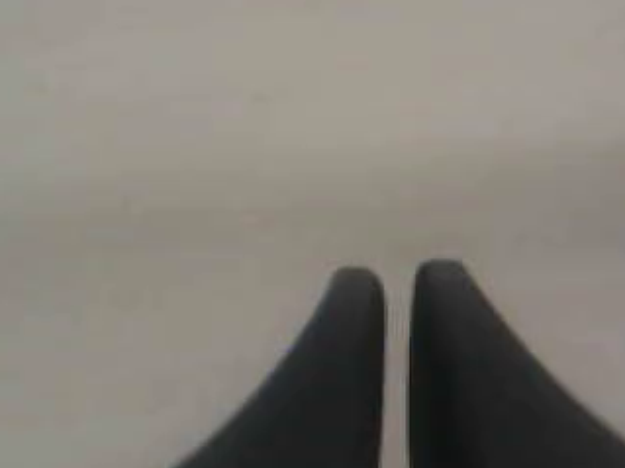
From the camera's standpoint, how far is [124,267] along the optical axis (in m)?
0.42

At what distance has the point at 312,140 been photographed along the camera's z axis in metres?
0.47

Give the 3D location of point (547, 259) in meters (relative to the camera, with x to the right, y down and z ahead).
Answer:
(0.093, 0.010, 0.380)

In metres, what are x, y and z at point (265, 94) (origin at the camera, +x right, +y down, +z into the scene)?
(-0.025, -0.074, 0.512)

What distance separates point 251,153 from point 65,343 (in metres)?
0.13

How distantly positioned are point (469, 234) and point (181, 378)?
0.13m

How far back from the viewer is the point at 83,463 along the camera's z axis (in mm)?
350

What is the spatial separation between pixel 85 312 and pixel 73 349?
2.0cm

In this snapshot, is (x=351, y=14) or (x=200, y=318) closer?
(x=200, y=318)

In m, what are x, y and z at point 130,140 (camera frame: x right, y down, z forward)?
(-0.093, -0.049, 0.501)

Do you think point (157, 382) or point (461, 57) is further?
point (461, 57)

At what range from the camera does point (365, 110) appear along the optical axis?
0.48m

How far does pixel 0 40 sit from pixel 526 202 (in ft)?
1.22

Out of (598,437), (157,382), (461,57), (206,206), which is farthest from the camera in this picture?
(461,57)

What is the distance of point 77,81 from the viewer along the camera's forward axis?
55.8 centimetres

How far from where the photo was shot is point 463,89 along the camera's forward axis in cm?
48.4

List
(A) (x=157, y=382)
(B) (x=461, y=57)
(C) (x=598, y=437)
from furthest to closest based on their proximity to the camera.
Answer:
(B) (x=461, y=57) → (A) (x=157, y=382) → (C) (x=598, y=437)

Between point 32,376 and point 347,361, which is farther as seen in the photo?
point 32,376

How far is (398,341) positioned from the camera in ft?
0.39

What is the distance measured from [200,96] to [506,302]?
0.23 meters

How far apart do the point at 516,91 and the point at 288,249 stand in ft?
0.49

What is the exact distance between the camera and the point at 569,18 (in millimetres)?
521

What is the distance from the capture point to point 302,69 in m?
0.53
